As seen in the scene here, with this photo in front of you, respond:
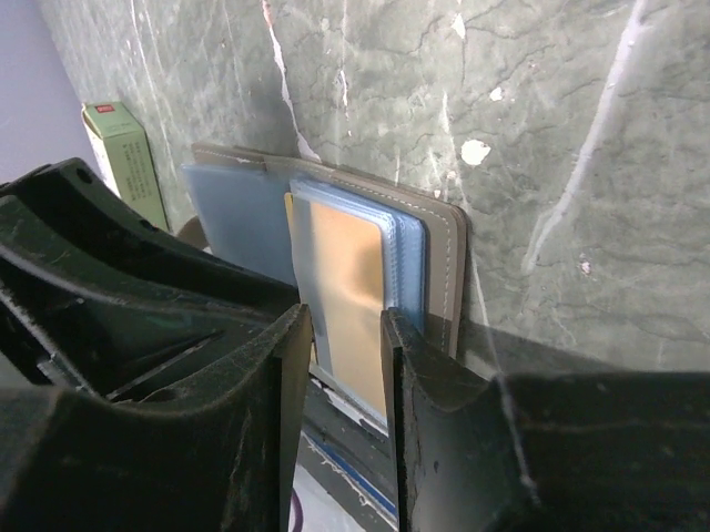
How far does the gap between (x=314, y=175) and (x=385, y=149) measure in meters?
0.04

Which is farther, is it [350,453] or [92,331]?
[350,453]

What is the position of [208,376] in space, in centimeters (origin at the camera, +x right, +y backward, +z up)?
(-3.2, -8.8, -2.3)

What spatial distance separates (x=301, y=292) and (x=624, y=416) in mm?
164

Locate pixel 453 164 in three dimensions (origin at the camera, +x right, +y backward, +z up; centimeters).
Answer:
(2.4, -11.6, 2.6)

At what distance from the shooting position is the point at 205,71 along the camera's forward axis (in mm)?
214

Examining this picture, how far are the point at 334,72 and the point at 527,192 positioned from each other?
0.07 m

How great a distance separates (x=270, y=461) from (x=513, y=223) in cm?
7.7

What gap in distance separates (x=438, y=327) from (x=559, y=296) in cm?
4.2

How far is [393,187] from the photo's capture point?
0.14 meters

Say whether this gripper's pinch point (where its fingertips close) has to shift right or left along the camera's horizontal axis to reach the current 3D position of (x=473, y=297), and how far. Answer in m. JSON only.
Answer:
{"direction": "right", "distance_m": 0.036}

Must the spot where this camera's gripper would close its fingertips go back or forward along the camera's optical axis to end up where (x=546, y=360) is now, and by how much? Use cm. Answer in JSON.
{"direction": "back", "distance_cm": 3.2}

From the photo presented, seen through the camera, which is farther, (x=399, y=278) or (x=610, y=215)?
(x=399, y=278)

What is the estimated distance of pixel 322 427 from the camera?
0.944 ft

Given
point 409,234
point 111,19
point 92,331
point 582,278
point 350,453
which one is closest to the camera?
point 582,278

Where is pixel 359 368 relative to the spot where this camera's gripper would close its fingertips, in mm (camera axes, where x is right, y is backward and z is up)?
(2, -27, -26)

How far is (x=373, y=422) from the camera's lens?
22.1 cm

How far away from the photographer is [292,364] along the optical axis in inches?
4.25

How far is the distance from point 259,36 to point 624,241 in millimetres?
145

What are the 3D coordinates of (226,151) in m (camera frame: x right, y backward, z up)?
(-0.069, -0.221, 0.057)

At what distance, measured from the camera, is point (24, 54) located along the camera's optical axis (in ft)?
1.67

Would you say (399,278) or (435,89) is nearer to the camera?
(435,89)

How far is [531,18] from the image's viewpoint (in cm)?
8.6

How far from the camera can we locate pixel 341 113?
0.14 m

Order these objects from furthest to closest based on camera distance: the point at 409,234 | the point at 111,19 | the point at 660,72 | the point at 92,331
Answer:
the point at 111,19 → the point at 92,331 → the point at 409,234 → the point at 660,72

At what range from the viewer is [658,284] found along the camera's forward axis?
0.09 metres

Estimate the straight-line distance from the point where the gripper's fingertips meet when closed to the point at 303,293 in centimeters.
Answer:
4.5
